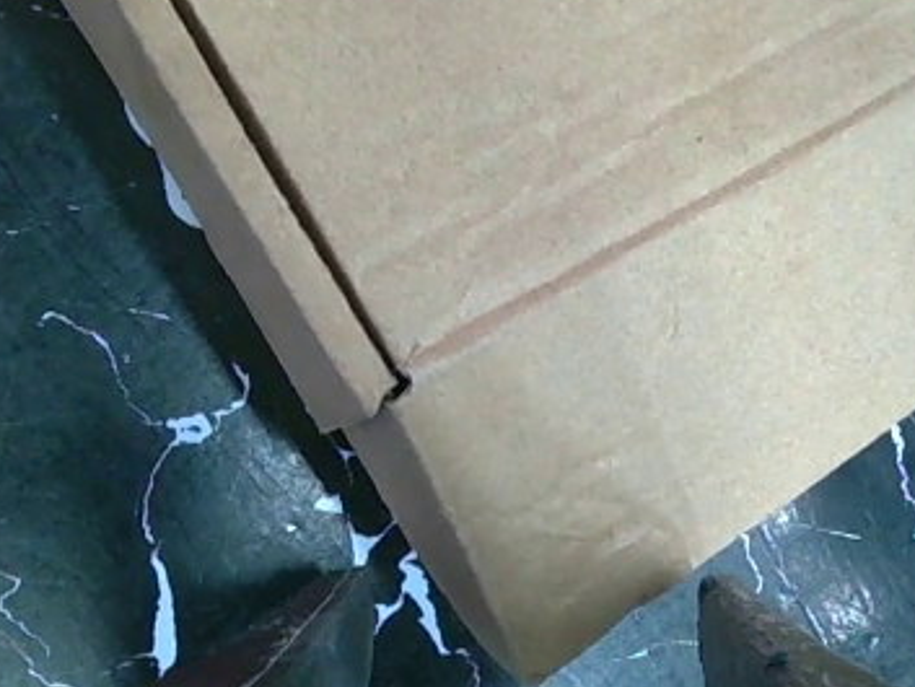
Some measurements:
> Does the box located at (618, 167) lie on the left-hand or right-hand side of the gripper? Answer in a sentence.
The lateral correction needed for the box located at (618, 167) is to the right.
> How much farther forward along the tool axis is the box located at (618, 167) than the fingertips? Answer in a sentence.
Along where the gripper points, the separation between its tips and the box located at (618, 167) is 0.033 m.
